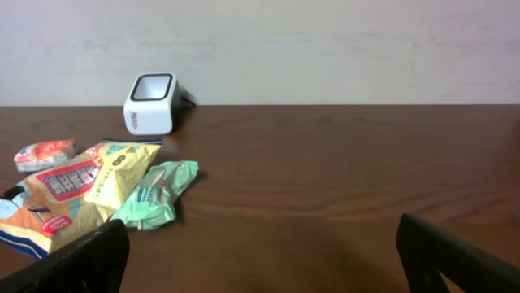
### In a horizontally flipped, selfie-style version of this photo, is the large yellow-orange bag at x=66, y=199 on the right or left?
right

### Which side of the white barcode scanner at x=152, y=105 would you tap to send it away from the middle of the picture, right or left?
right

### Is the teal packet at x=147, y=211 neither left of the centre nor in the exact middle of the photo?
no

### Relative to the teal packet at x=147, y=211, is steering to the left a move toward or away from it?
toward

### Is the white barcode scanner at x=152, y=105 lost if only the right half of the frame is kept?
yes

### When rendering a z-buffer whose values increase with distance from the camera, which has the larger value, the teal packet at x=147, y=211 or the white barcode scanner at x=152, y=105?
the white barcode scanner

